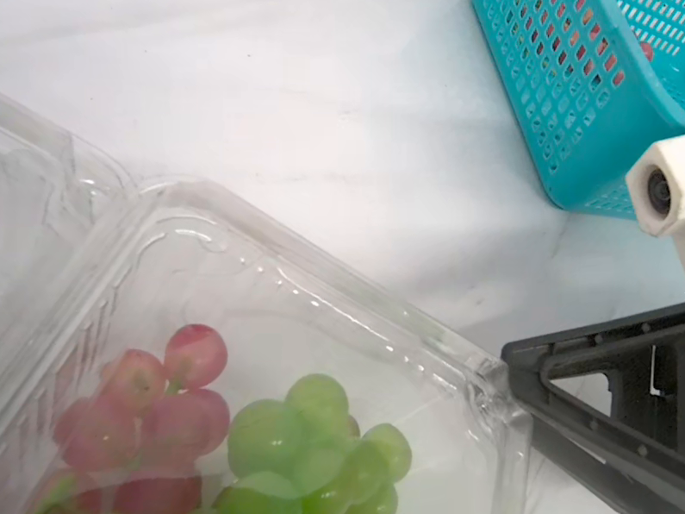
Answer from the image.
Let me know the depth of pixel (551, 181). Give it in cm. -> 33.7 centimetres
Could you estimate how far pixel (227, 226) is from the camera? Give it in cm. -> 24.3 centimetres
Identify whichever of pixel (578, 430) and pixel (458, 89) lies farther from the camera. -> pixel (458, 89)
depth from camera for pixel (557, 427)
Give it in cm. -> 17.3 centimetres
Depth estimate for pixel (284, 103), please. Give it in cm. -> 29.0 centimetres
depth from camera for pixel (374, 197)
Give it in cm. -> 28.4 centimetres
